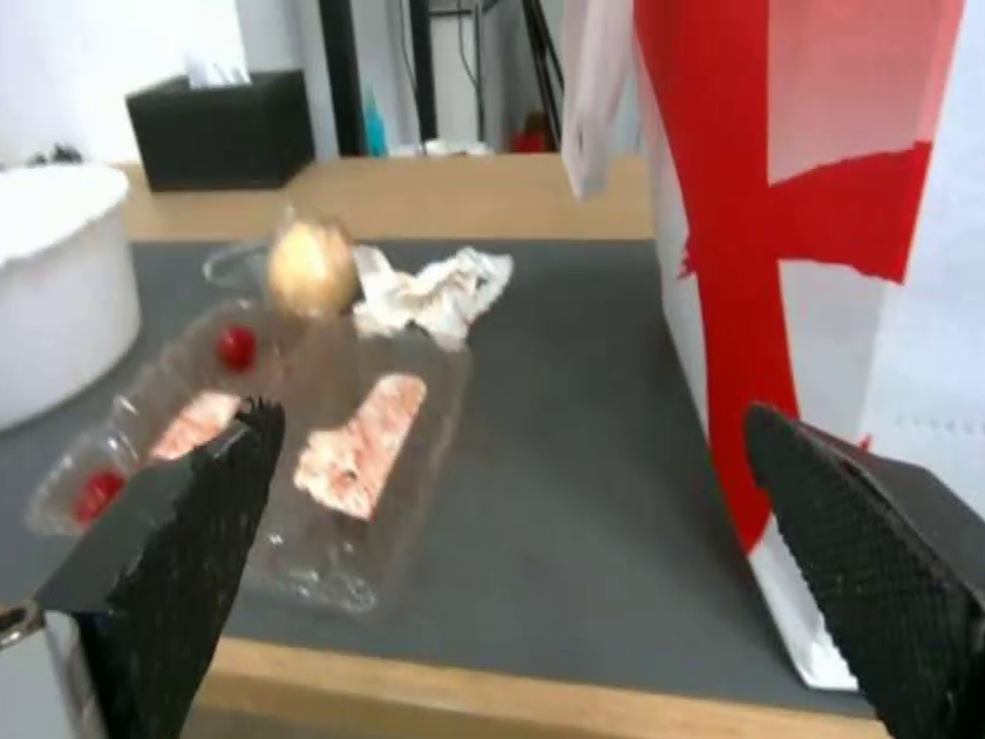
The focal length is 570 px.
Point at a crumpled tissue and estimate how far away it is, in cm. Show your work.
Location: (427, 289)
Opposite edges: (364, 295), (498, 298)
Size in the image = sqrt((498 - 364)**2 + (298 - 295)**2) = 134 px
Real size ~ 11.3 cm
Distance = focal length * real size / size in the image = 570 * 11.3 / 134 = 48.1 cm
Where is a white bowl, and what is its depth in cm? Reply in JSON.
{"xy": [12, 298], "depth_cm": 37.7}
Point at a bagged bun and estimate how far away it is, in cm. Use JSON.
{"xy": [311, 270], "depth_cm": 48.2}
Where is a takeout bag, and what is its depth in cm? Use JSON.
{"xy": [849, 236], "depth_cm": 18.2}
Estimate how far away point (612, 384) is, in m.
0.398
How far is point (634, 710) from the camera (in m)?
0.238
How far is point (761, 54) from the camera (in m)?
0.186
